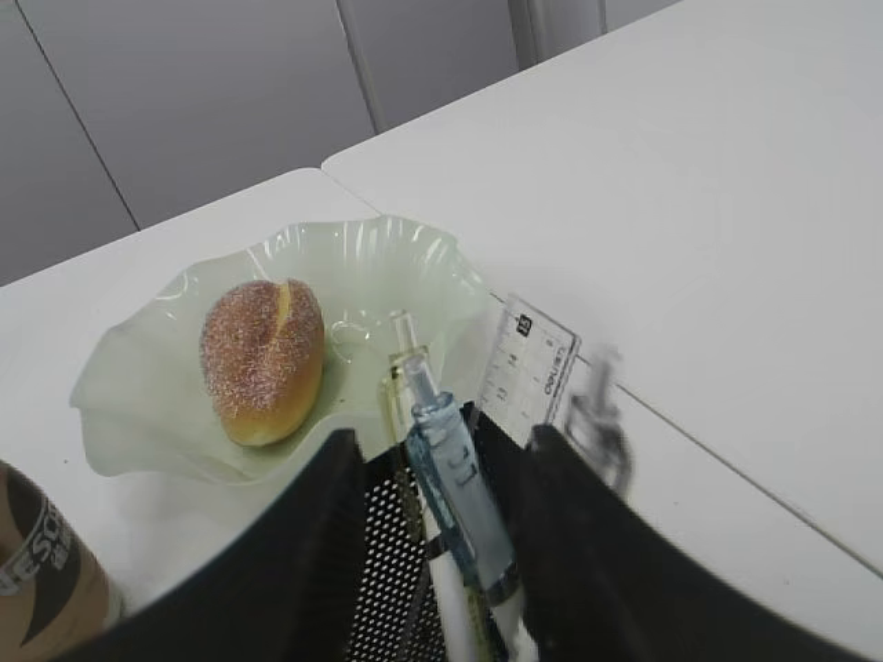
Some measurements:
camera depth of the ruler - 16.9 centimetres
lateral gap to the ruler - Right by 2.5 centimetres
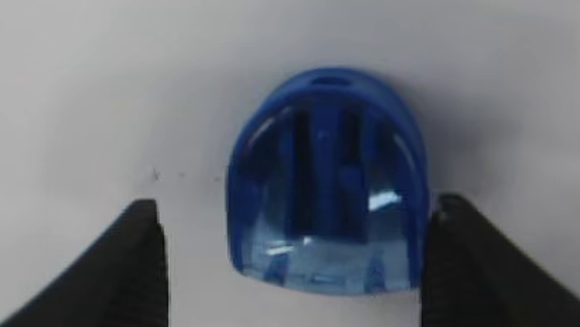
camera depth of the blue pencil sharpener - 12.7 centimetres
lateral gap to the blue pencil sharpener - Right by 0.7 centimetres
